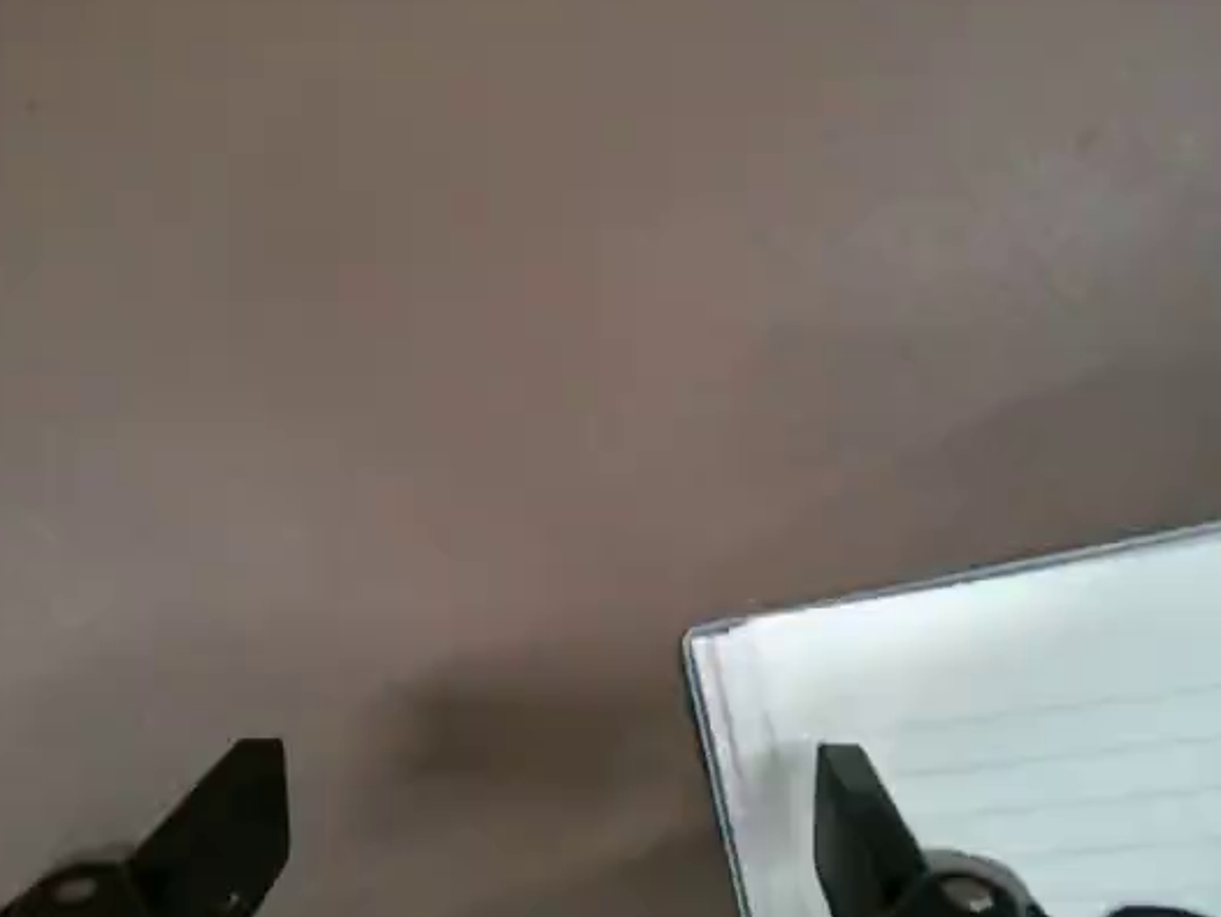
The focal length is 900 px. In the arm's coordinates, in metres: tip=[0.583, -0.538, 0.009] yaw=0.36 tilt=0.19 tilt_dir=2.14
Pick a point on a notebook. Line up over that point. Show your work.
Notebook: at (1113, 718)
Going straight down, the gripper lands at: (564, 731)
Error right in the image: about 0.097 m
Error up in the image: about 0.005 m
Image right, in the arm's axes = (cos(yaw), sin(yaw)) = (cos(0.36), sin(0.36)) = (0.936, 0.352)
Image up, in the arm's axes = (-sin(yaw), cos(yaw)) = (-0.352, 0.936)
Move = error right * image right + error up * image up = 0.097 * (0.936, 0.352) + 0.005 * (-0.352, 0.936) = (0.089, 0.039) m
New position = tip + move = (0.583, -0.538) + (0.089, 0.039) = (0.672, -0.499) m
Length of the move = sqrt(0.089^2 + 0.039^2) = 0.097 m
Lined up before the move (within 0.02 m)? 0.097 >= 0.02, so no
